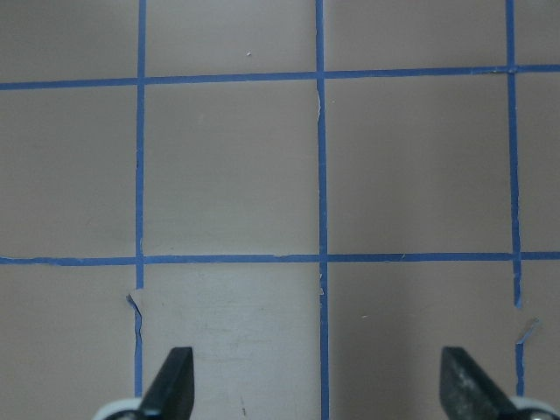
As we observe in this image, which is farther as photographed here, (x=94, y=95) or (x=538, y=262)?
(x=94, y=95)

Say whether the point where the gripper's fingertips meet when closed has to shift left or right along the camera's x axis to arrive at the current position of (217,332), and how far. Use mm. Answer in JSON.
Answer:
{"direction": "left", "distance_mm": 96}

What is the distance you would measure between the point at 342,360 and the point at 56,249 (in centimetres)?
40.1

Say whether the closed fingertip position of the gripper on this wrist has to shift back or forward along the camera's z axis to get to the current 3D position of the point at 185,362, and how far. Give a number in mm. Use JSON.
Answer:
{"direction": "back", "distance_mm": 26}

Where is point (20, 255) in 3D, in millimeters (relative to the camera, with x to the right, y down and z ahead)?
(-349, 58, 539)

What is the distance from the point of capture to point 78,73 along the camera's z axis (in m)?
0.55

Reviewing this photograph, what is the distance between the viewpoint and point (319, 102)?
529 millimetres

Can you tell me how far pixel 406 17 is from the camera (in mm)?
528

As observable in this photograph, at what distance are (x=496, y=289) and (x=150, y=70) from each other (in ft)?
1.73

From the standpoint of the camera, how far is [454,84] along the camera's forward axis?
0.52 metres

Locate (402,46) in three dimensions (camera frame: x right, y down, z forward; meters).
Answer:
(0.155, -0.214, 0.527)

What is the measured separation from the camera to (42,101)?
0.55 meters

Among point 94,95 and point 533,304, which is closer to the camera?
point 533,304

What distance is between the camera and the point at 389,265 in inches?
20.28

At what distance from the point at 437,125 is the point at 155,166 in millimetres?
371

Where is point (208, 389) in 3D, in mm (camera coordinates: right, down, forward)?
(-94, 228, 519)

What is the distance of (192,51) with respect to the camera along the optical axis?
541 mm

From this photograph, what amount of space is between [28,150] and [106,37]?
18.5 centimetres

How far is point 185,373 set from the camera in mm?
135

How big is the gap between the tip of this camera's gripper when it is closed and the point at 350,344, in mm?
377

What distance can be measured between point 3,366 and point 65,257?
16.5 cm

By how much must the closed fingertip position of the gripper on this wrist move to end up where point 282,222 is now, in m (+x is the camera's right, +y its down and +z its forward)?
(-0.013, -0.043, 0.364)

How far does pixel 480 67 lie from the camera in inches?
20.47

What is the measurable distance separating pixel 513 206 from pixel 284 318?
1.054 ft
